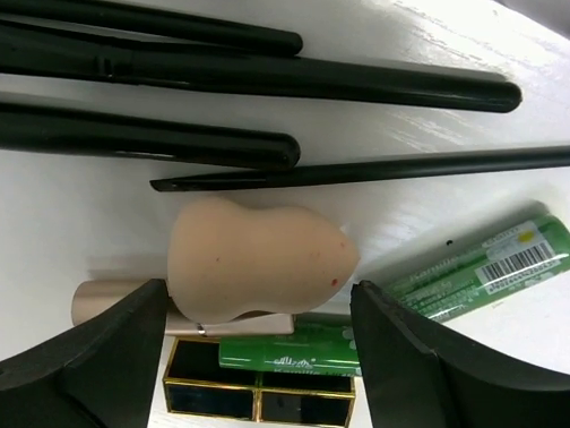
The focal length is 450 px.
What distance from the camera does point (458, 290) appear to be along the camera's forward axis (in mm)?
144

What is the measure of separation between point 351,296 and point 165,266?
6.8 cm

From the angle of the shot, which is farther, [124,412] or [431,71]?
[431,71]

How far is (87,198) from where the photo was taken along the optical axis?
148 mm

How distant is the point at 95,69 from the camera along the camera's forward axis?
0.115 m

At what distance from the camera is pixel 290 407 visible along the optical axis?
0.567ft

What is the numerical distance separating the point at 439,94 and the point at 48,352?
0.110m

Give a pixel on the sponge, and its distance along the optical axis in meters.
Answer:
(258, 257), 0.125 meters

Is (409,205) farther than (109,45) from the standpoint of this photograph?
Yes

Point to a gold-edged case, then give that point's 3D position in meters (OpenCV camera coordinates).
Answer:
(258,393), at (-0.010, 0.069, 0.169)

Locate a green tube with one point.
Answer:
(286, 354)

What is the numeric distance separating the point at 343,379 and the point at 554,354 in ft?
0.286

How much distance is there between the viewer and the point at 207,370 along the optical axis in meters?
0.171

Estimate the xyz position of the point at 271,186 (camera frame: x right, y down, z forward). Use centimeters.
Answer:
(-0.4, -0.9, 13.9)

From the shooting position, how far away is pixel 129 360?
0.105 m

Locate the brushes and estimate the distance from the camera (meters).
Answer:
(236,71), 0.117 meters

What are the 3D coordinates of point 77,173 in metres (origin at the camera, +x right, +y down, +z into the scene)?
(-0.068, -0.013, 0.143)

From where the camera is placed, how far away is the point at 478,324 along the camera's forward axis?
0.173 metres

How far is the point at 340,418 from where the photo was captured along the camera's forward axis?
17.5 centimetres

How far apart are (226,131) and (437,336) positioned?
0.077 m

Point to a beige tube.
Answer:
(112,302)

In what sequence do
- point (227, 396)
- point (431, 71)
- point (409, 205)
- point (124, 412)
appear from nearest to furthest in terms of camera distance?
point (124, 412)
point (431, 71)
point (409, 205)
point (227, 396)
